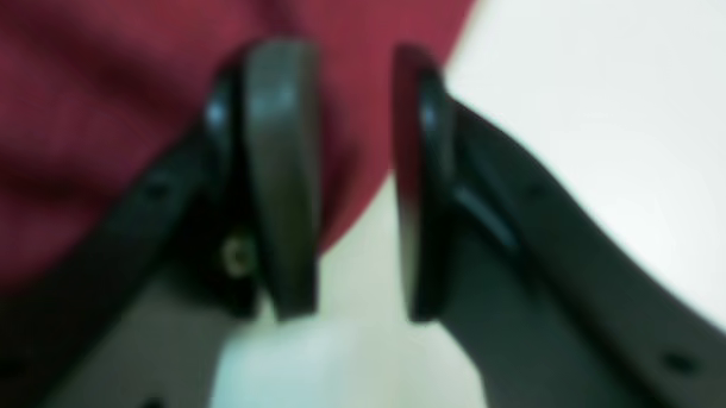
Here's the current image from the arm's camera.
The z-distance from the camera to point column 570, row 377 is 6.6 cm.
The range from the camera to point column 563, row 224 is 7.5 cm.
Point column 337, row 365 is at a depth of 13.9 cm.
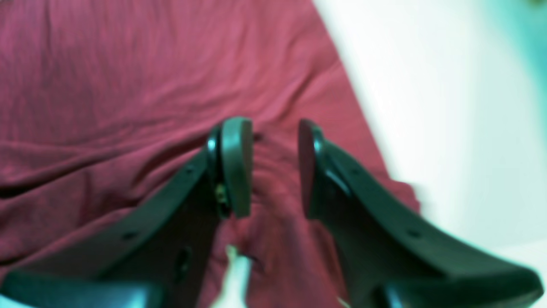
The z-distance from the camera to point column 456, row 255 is 4.7 cm.
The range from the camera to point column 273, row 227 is 16.9 cm.
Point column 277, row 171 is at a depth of 18.3 cm.
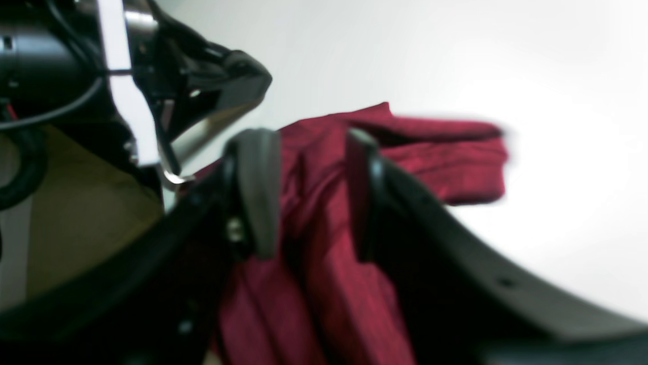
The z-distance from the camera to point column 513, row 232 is 19.9 cm.
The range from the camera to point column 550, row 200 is 20.0 cm.
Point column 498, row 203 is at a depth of 20.5 cm.
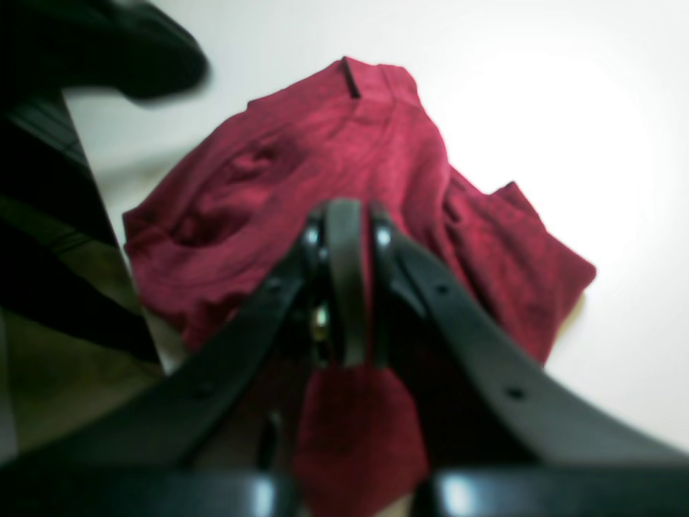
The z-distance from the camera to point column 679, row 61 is 18.9 cm.
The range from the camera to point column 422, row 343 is 7.9 cm.
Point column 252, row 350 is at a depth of 6.8 cm.
